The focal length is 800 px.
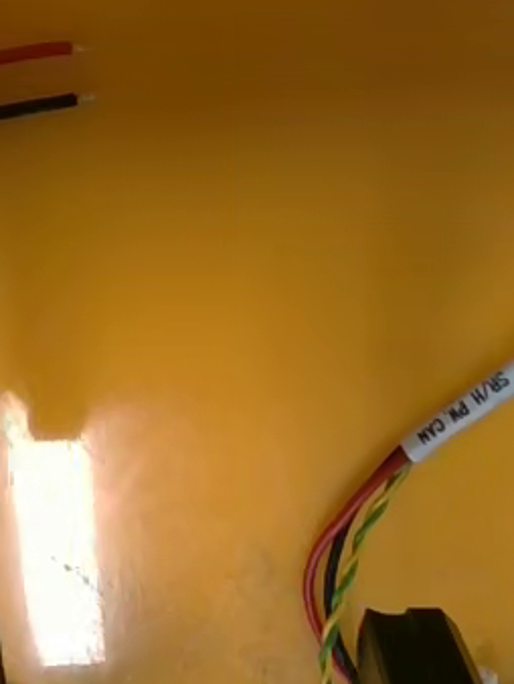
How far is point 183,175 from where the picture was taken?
0.385ft

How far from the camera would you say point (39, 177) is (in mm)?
115

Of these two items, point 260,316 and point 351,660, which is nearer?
point 260,316

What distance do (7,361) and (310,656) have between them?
0.257 feet

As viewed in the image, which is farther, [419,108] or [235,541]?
[235,541]

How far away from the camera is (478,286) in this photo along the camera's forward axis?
5.07 inches

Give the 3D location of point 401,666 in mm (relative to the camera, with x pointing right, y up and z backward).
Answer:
(16, -37, -98)

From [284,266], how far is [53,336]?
38mm

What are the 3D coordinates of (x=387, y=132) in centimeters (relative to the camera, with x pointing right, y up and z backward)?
(1.9, 3.1, -11.8)

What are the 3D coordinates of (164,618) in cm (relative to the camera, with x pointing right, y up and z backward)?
(-1.7, -4.9, -14.9)

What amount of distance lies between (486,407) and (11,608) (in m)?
0.09

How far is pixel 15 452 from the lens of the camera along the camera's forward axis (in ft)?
0.44

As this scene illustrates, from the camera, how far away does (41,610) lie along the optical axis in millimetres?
146

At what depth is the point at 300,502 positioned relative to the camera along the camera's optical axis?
142 millimetres

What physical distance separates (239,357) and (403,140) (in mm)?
42

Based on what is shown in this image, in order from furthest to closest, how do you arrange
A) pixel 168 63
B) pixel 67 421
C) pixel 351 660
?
1. pixel 351 660
2. pixel 67 421
3. pixel 168 63

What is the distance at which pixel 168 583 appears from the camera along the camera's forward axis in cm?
14.6

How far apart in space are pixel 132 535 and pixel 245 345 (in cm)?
4.0

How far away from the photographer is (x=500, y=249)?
127 mm

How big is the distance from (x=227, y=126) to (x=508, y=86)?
0.04m

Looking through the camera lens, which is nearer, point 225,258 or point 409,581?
point 225,258

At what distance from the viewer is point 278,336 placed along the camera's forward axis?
129 millimetres

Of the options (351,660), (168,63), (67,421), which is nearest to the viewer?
(168,63)
